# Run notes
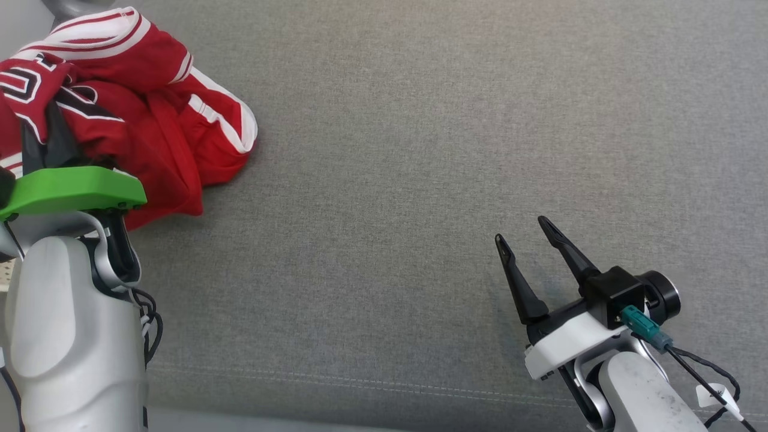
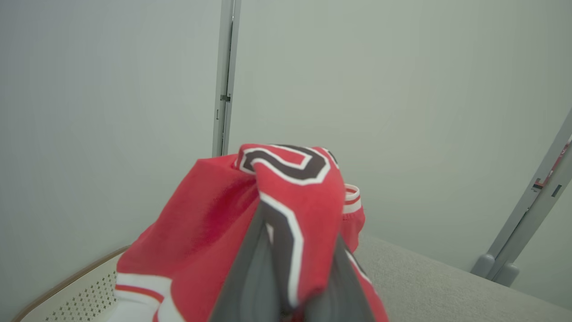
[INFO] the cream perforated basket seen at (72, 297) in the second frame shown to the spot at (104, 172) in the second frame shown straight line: 282mm
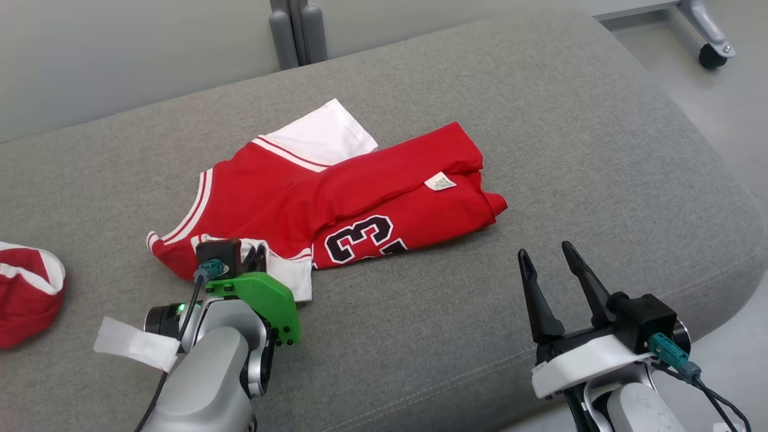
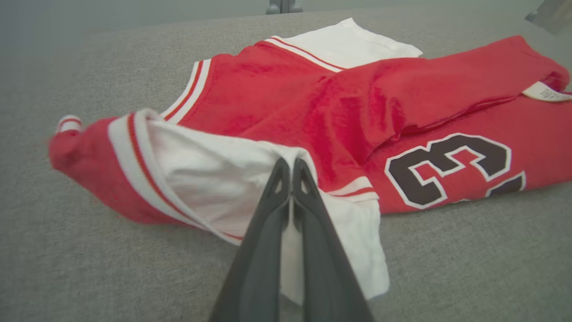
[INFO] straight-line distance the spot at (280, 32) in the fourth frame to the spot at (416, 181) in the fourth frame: 240mm
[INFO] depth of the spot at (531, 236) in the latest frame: 153mm
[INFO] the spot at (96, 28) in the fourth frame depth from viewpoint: 528mm
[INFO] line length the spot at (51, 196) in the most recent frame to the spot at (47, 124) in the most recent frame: 77mm
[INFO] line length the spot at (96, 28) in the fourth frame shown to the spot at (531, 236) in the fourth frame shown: 857mm
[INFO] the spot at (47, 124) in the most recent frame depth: 176mm
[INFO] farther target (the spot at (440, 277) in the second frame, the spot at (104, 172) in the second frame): The spot at (104, 172) in the second frame
